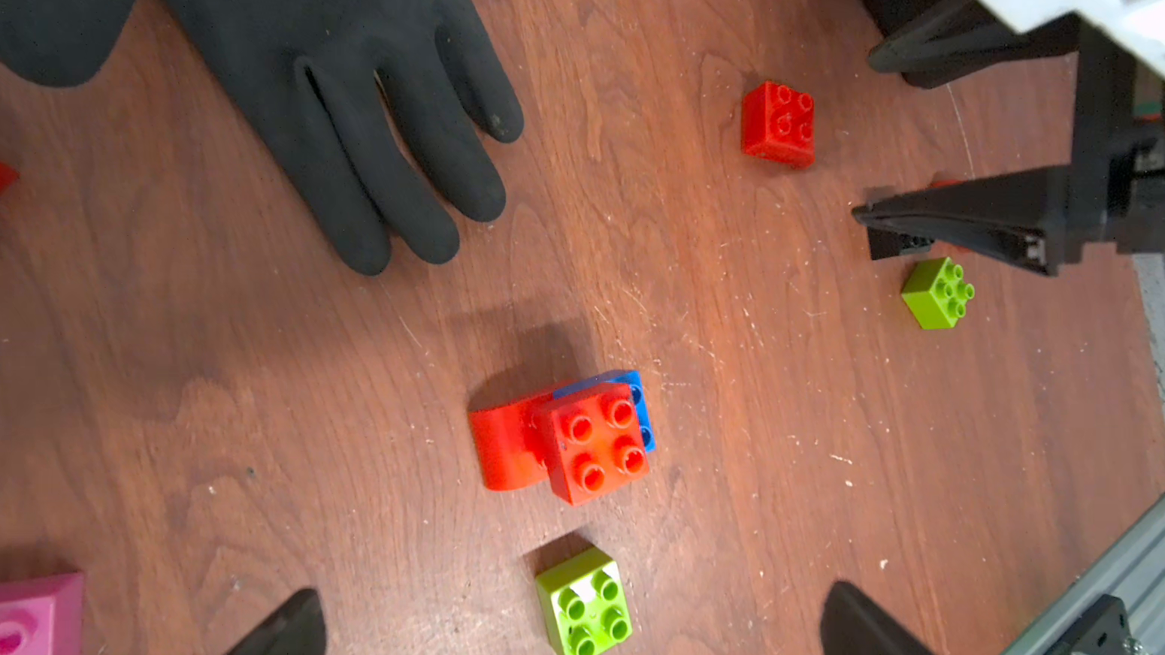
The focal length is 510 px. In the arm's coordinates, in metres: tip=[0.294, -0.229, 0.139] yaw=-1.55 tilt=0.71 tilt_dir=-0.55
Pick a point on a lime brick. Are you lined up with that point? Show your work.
Lime brick: pixel (583, 608)
Spot straight below the gripper: (450, 473)
Error right in the picture ≈ 0.051 m
Error up in the picture ≈ -0.051 m
Picture right, in the arm's axes = (cos(yaw), sin(yaw)) = (cos(-1.55), sin(-1.55)) = (0.021, -1.000)
Picture up, in the arm's axes = (-sin(yaw), cos(yaw)) = (1.000, 0.021)
Move = error right × picture right + error up × picture up = 0.051 × (0.021, -1.000) + (-0.051) × (1.000, 0.021) = (-0.050, -0.052) m
Goal = tip + move = (0.294, -0.229) + (-0.050, -0.052) = (0.244, -0.281) m
Length of the move = √((-0.050)² + (-0.052)²) = 0.072 m
Lined up (within 0.02 m)? 0.072 ≥ 0.02, so no
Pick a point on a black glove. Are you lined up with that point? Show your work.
Black glove: pixel (260, 29)
Spot straight below the gripper: (450, 473)
Error right in the picture ≈ -0.073 m
Error up in the picture ≈ 0.150 m
Picture right, in the arm's axes = (cos(yaw), sin(yaw)) = (cos(-1.55), sin(-1.55)) = (0.021, -1.000)
Picture up, in the arm's axes = (-sin(yaw), cos(yaw)) = (1.000, 0.021)
Move = error right × picture right + error up × picture up = -0.073 × (0.021, -1.000) + 0.150 × (1.000, 0.021) = (0.148, 0.076) m
Goal = tip + move = (0.294, -0.229) + (0.148, 0.076) = (0.442, -0.153) m
Length of the move = √(0.148² + 0.076²) = 0.166 m
Lined up (within 0.02 m)? 0.166 ≥ 0.02, so no
